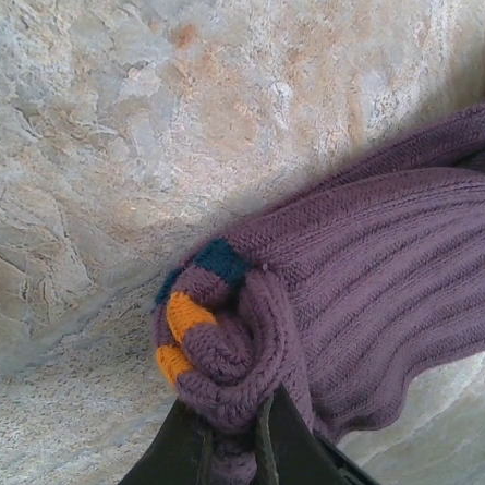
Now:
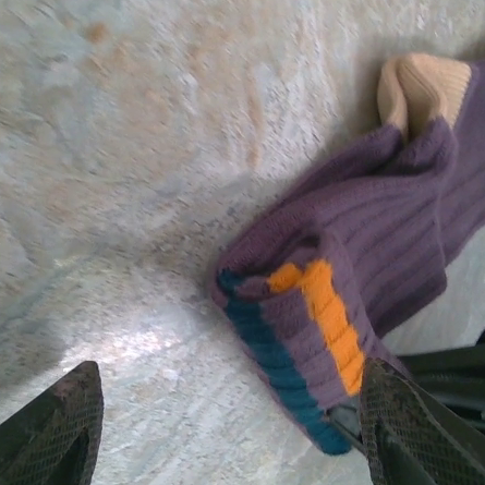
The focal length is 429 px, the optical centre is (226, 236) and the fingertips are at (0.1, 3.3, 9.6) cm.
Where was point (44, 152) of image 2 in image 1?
[114, 168]
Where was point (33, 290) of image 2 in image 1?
[90, 308]
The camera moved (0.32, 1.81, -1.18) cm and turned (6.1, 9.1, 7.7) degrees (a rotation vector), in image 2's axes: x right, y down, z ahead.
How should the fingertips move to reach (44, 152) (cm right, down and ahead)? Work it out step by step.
Match in image 1: (114, 168)
Lens distortion: small
With the camera's turn undone = (114, 168) rotated by (-6.1, -9.1, -7.7) degrees = (33, 233)
Parallax in y = 233 - 152 = 81 px
Pixels from centre = 233 - 236 = -3 px
Depth = (focal length × move down - pixels from centre × move ahead) / parallax = (429 × 1.81 - (-3) × (-1.18)) / 81 = (776.49 - 3.54) / 81 = 772.95 / 81 = 9.5 cm
Right of the camera = (x - centre x) × depth / focal length = (44 - 226) × 9.5 / 429 = -4.0 cm
Down from the camera = (y - centre y) × depth / focal length = (152 - 236) × 9.5 / 429 = -1.9 cm
From the fingertips = (right, down, depth) - fingertips = (-4.0, -1.9, 9.5) - (0.1, 3.3, 9.6) = (-4.1, -5.2, -0.1) cm
Between the fingers? no
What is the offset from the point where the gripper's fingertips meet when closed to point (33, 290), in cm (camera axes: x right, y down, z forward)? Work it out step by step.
Match in image 1: (90, 308)
Lens distortion: small
With the camera's turn undone = (90, 308) rotated by (-6.1, -9.1, -7.7) degrees = (21, 387)
Parallax in y = 387 - 290 = 97 px
Pixels from centre = 387 - 236 = 151 px
Depth = (focal length × move down - pixels from centre × move ahead) / parallax = (429 × 1.81 - 151 × (-1.18)) / 97 = (776.49 - (-178.18)) / 97 = 954.67 / 97 = 9.8 cm
Right of the camera = (x - centre x) × depth / focal length = (33 - 226) × 9.8 / 429 = -4.4 cm
Down from the camera = (y - centre y) × depth / focal length = (290 - 236) × 9.8 / 429 = 1.2 cm
From the fingertips = (right, down, depth) - fingertips = (-4.4, 1.2, 9.8) - (0.1, 3.3, 9.6) = (-4.5, -2.1, 0.2) cm
Between the fingers? maybe
